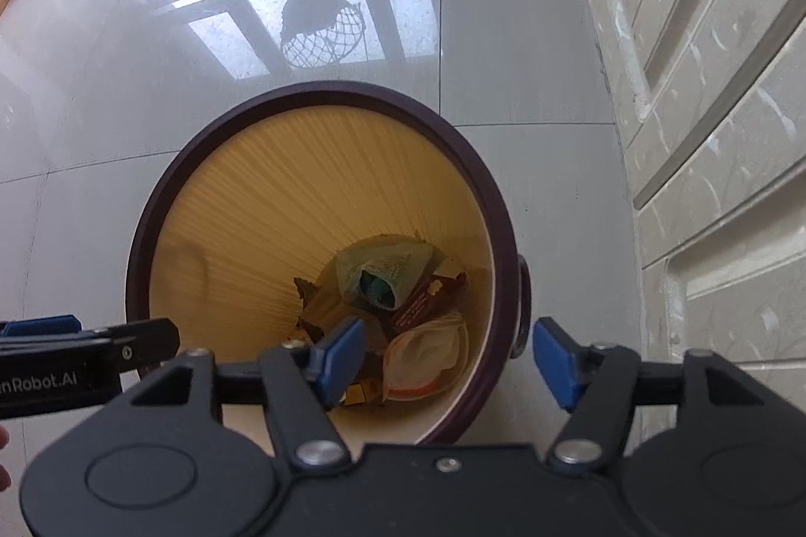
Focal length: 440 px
Prompt: how wide the trash at 382,276 is? (in inches) Digits only.
Response: 3.5

Prompt: Please report the distance between the lens and the trash at 382,276. (in inches) Digits only.
Response: 16.5

